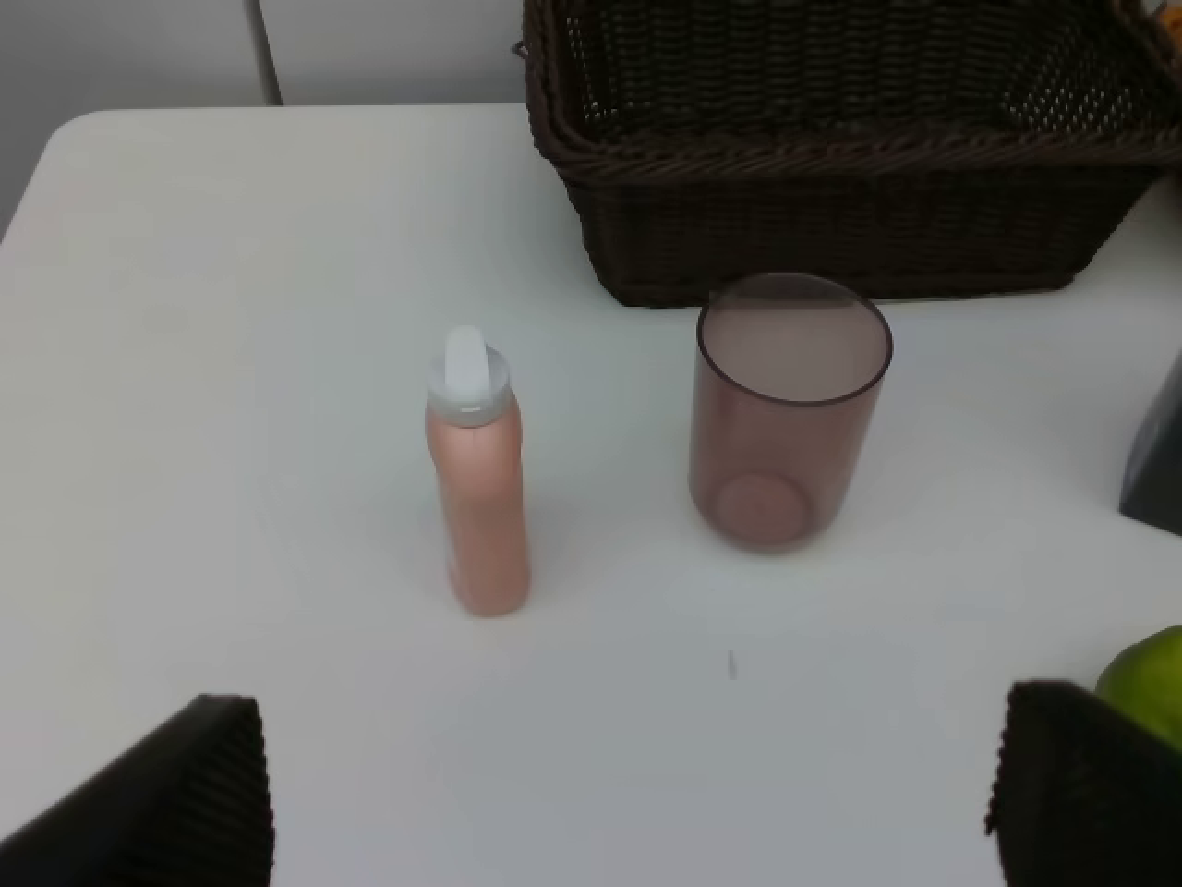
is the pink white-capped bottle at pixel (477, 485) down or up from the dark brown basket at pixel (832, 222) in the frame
down
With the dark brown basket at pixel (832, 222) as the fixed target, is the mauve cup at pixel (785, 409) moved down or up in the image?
up
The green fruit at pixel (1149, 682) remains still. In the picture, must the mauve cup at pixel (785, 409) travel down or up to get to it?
down
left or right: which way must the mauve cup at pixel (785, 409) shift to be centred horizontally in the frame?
left
